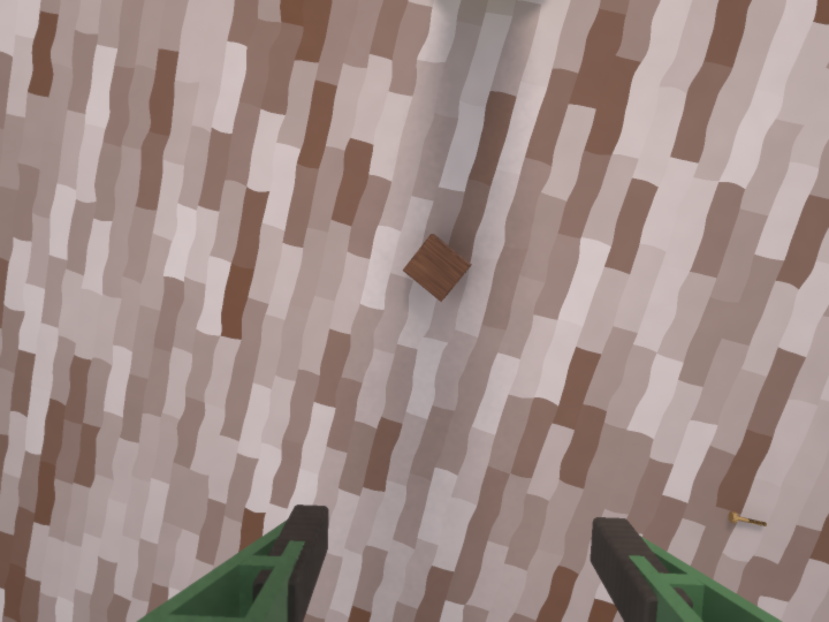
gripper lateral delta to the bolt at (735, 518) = 7.9 inches right
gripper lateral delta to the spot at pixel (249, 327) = 5.6 inches left
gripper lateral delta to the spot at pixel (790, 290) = 8.8 inches right
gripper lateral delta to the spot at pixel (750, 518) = 8.3 inches right
